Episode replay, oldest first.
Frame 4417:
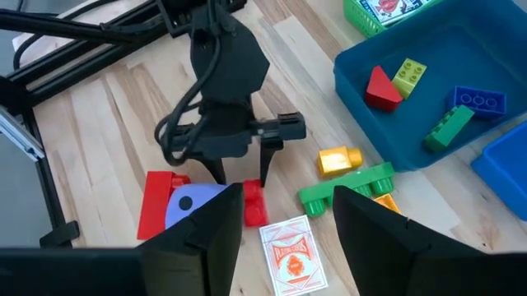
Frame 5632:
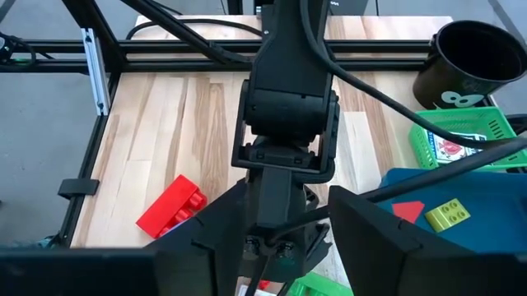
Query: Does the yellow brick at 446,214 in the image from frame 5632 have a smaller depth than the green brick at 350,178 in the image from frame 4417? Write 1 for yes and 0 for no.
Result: 0
